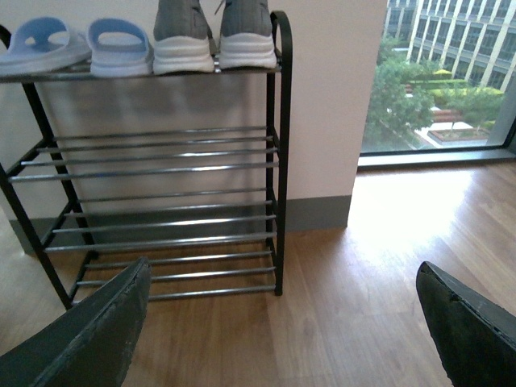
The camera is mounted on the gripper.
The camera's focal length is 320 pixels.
**How do I reposition the tool tip sideways and up or down so it's aimed at the grey sneaker at <181, 30>?
Options: left 110 millimetres and up 50 millimetres | left 110 millimetres and down 50 millimetres | right 110 millimetres and down 50 millimetres | right 110 millimetres and up 50 millimetres**
left 110 millimetres and up 50 millimetres

**How far forward until the jaws are level with the grey sneaker at <181, 30>?
Options: 399 millimetres | 820 millimetres | 1683 millimetres | 194 millimetres**
399 millimetres

